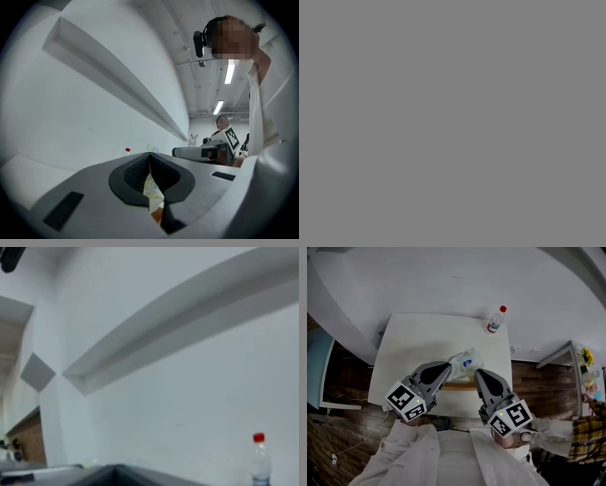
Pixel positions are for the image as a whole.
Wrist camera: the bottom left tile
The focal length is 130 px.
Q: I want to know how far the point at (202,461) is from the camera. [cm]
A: 42.6 cm.
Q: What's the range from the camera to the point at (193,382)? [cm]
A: 52.1 cm.
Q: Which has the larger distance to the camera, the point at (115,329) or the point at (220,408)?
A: The point at (115,329).
